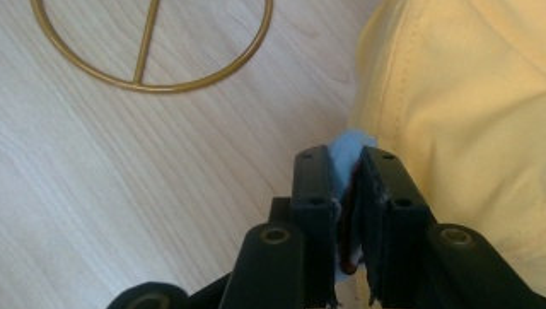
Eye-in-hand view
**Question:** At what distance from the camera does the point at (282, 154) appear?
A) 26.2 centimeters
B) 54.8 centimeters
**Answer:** A

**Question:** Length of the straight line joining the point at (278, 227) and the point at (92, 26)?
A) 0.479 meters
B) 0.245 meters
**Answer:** B

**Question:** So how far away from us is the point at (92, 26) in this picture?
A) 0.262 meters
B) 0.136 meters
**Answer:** A

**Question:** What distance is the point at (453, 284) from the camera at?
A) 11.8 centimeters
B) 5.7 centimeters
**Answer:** B

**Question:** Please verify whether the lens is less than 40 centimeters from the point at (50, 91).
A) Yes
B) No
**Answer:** A

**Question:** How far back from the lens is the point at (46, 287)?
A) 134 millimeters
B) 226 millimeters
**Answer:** B

